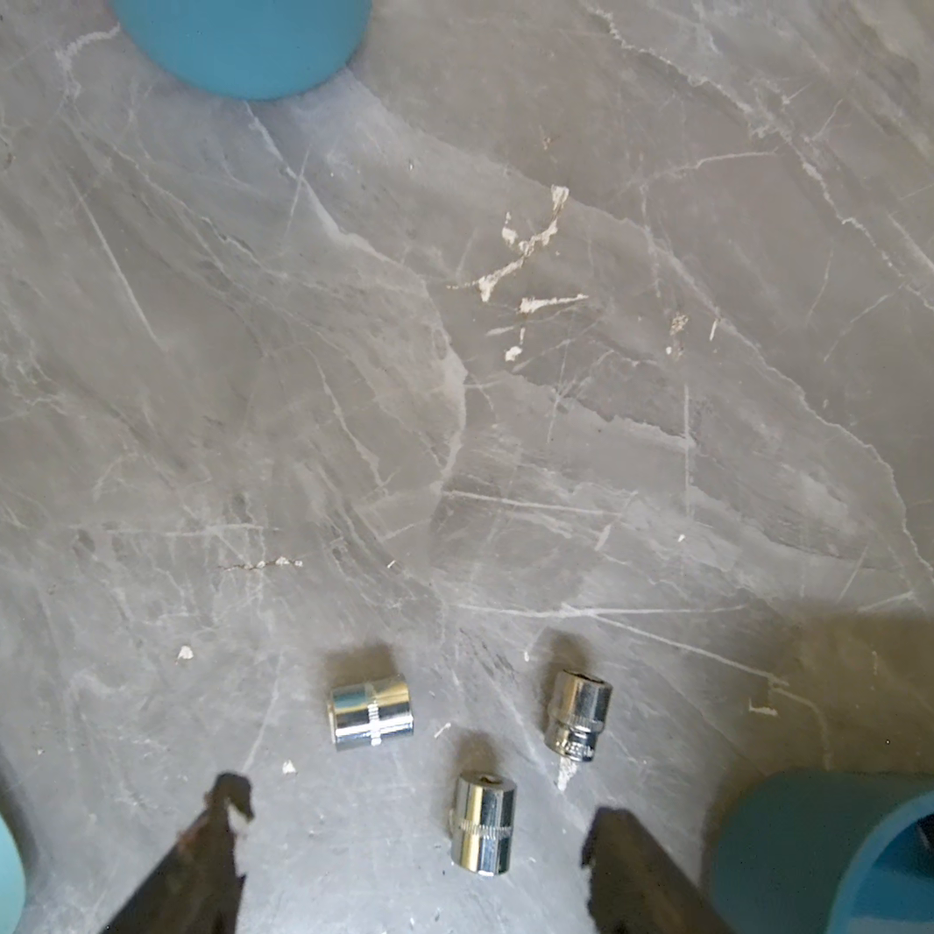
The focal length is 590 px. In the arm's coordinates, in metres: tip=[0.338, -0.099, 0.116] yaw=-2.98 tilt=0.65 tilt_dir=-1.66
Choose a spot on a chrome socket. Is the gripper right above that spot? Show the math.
Chrome socket: pixel (371, 713)
Going straight down, the gripper lands at: (351, 732)
Offset right in the picture ~ 0.006 m
Offset up in the picture ~ 0.005 m
Picture right, in the arm's axes = (cos(yaw), sin(yaw)) = (cos(-2.98), sin(-2.98)) = (-0.987, -0.161)
Picture up, in the arm's axes = (-sin(yaw), cos(yaw)) = (0.161, -0.987)
Move = offset right * picture right + offset up * picture up = 0.006 * (-0.987, -0.161) + 0.005 * (0.161, -0.987) = (-0.005, -0.006) m
Target = tip + move = (0.338, -0.099) + (-0.005, -0.006) = (0.333, -0.105) m
Length of the move = sqrt((-0.005)**2 + (-0.006)**2) = 0.008 m
Lined up (within 0.02 m)? 0.008 < 0.02, so yes
